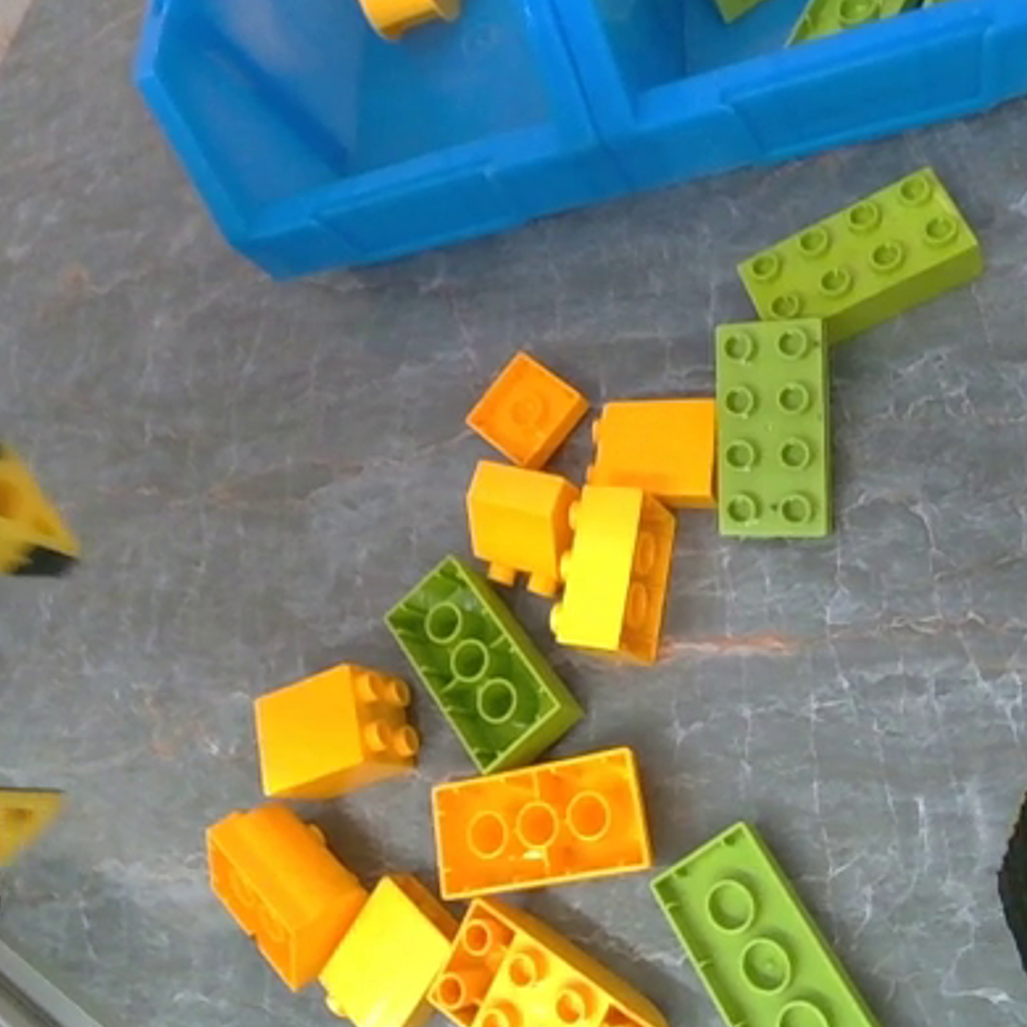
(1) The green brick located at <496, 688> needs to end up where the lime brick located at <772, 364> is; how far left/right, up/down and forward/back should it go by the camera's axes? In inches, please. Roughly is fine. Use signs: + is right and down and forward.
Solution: [3, -4, 0]
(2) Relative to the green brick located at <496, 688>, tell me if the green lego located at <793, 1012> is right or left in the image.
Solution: right
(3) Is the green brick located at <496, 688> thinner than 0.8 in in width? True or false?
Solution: False
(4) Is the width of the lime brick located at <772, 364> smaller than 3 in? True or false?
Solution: True
